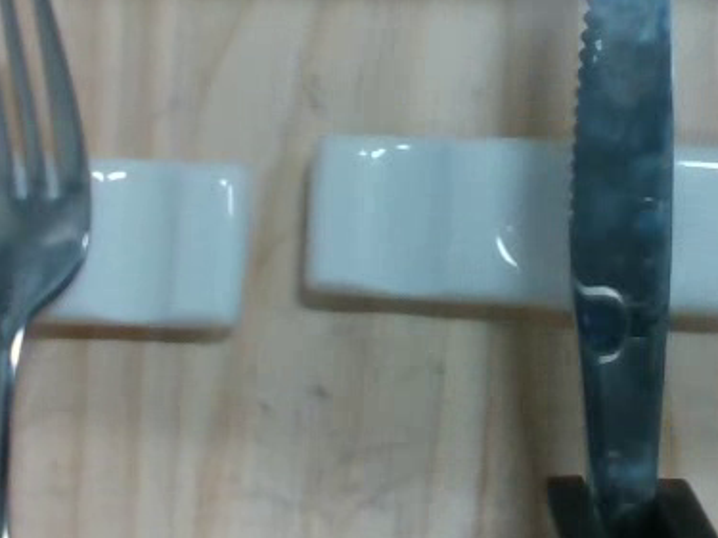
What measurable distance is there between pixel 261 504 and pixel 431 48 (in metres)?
0.101

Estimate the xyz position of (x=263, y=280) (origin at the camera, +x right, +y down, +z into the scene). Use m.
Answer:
(-0.020, 0.002, 0.242)

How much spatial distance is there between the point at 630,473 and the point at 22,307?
0.128 meters

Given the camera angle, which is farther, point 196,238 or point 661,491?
point 196,238

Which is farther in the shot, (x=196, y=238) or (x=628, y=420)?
(x=196, y=238)

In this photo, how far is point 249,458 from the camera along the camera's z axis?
0.783ft

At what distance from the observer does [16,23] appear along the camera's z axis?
0.817 feet

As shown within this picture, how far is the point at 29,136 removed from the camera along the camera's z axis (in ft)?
0.784

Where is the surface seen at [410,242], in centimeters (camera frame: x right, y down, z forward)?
(1.0, -0.5, 23.2)

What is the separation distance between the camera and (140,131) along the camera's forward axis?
9.73 inches

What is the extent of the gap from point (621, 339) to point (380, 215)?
0.072m

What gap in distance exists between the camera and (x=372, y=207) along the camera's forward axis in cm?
23.3

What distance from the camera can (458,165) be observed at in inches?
9.15

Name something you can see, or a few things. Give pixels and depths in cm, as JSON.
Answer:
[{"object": "knife", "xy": [623, 238], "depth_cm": 17.7}, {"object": "metal fork", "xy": [2, 257], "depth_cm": 23.5}]

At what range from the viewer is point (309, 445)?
238 mm

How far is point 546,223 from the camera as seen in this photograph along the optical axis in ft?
0.752

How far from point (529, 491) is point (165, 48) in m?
0.119
